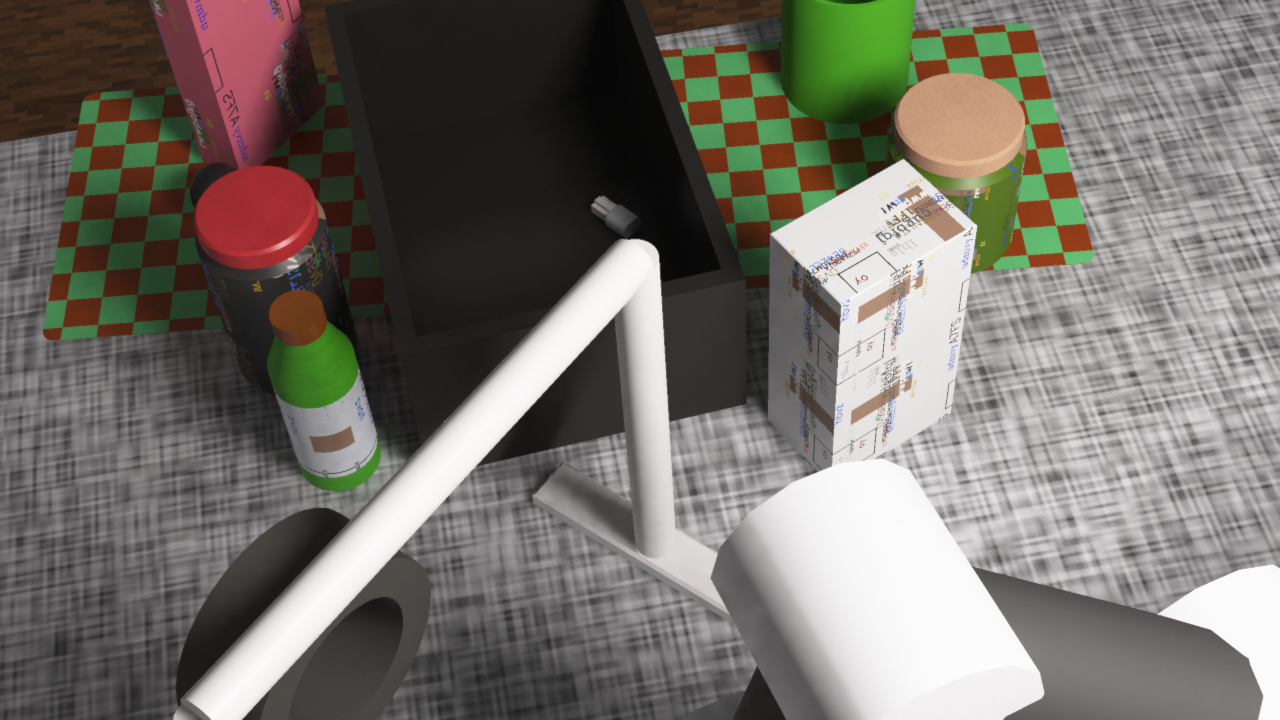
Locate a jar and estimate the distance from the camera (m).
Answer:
[965, 151], 1.145 m

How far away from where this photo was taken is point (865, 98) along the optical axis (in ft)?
4.251

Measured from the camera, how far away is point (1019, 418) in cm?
115.5

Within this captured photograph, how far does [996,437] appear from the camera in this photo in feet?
3.765

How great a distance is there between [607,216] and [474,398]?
430 millimetres

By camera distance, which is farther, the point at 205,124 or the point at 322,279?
the point at 205,124

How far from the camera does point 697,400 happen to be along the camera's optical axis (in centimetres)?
115.5

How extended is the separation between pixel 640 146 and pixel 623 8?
106 millimetres

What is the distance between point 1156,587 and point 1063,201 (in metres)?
0.297

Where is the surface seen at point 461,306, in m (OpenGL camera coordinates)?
(-0.116, 0.035, -1.226)

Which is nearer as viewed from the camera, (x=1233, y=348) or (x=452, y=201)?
(x=1233, y=348)

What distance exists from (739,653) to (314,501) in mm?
276

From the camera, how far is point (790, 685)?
735mm

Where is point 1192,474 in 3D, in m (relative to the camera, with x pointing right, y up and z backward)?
(0.328, -0.068, -1.125)

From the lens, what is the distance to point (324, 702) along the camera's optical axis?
0.883m

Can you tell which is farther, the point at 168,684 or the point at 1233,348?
the point at 1233,348

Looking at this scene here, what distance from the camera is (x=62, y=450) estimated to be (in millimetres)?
1175

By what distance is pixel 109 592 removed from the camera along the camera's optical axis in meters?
1.110
